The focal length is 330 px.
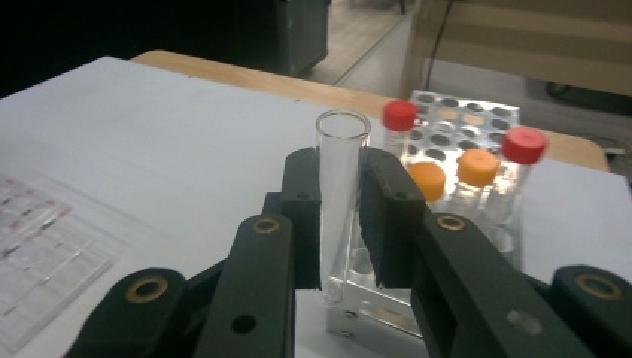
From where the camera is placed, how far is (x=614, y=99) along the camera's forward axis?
1883 millimetres

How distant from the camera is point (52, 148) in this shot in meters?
0.390

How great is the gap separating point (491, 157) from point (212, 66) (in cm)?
56.5

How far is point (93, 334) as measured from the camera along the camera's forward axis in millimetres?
48

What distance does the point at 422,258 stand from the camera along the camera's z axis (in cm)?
7.6

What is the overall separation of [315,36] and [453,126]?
1.799m

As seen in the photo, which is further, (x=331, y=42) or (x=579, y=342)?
(x=331, y=42)

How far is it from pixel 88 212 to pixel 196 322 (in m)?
0.322

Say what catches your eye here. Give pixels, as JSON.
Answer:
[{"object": "uncapped clear glass tube", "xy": [340, 194]}]

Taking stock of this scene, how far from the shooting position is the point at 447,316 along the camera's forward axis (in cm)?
7.0

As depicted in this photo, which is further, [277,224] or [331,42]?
[331,42]

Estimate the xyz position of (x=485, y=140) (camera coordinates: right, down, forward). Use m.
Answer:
(0.145, -0.032, 0.276)

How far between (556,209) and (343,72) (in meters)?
1.948

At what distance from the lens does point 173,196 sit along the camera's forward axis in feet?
1.084

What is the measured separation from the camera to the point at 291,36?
1.649 meters

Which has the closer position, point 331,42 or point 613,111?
point 613,111

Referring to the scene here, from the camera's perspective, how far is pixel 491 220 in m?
0.206

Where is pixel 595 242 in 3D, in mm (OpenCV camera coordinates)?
(251, 57, 289)
